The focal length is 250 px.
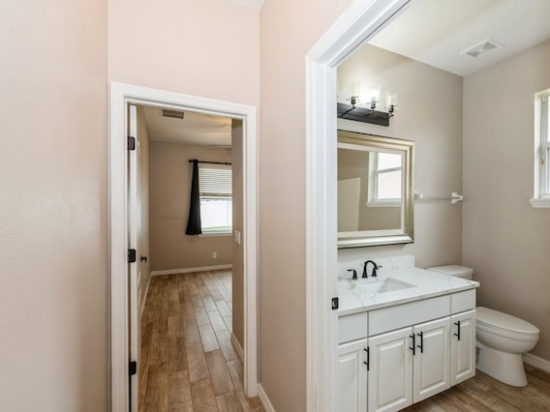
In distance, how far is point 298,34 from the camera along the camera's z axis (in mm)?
1295

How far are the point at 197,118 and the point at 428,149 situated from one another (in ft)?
9.75

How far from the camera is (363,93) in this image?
2.09m

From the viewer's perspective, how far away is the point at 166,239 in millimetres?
5049

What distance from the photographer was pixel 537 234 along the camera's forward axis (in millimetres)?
2094

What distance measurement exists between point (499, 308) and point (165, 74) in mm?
3481

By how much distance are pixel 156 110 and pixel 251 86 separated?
2.08 meters

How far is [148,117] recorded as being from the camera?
11.7ft

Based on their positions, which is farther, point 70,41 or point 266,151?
point 266,151

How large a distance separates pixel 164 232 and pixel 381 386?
4.61 meters

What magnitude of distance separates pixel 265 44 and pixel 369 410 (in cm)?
244

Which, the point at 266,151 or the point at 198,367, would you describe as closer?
the point at 266,151

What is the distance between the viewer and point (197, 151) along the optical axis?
5283 millimetres

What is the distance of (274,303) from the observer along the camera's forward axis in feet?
5.16

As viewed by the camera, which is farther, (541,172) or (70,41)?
(541,172)

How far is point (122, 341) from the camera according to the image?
1.46 meters

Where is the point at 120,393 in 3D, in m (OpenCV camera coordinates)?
(-0.91, 1.10, 1.46)

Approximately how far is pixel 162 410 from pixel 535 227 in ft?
10.8

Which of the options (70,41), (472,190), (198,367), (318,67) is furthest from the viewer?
(472,190)

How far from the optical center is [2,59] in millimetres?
512

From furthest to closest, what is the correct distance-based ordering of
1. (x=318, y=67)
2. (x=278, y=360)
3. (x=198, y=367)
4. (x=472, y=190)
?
(x=472, y=190)
(x=198, y=367)
(x=278, y=360)
(x=318, y=67)

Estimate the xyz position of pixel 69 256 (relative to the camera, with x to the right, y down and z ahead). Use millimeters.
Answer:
(-722, 179, 871)

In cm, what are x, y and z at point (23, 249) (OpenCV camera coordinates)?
(-60, 10, 59)
